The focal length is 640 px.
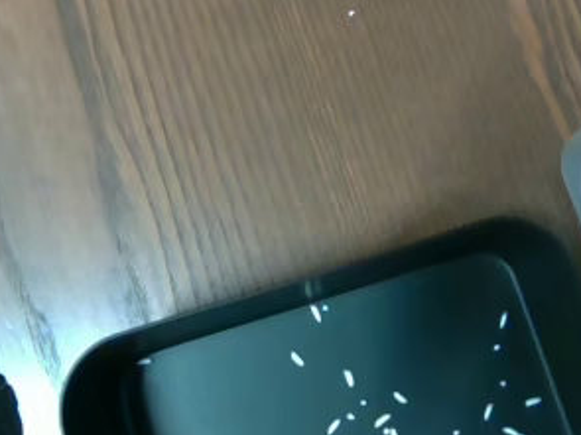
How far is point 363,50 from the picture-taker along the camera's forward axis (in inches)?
11.04

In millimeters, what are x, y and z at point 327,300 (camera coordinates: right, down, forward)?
(16, 34, 265)

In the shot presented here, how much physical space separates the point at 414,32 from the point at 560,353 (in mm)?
149

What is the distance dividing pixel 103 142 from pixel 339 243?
11.1 centimetres

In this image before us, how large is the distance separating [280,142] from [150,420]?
0.125m

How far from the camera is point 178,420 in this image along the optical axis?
0.262 m

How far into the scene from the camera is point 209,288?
0.270 meters

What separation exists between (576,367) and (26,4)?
0.925 feet

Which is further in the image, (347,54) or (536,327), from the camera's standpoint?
(347,54)

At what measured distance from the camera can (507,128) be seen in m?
0.274

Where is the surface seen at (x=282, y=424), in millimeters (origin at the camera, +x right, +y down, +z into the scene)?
(-3, 82, 260)

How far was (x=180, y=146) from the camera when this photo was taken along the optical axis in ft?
0.911

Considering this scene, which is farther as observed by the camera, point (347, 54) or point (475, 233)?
point (347, 54)

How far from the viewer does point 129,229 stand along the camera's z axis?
0.899ft

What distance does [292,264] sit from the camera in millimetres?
270

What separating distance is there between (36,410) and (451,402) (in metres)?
0.168

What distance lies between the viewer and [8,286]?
0.273m

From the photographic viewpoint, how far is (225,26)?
28.4 centimetres

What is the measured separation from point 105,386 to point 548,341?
17.8 centimetres

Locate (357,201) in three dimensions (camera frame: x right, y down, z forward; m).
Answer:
(0.029, -0.007, 0.272)
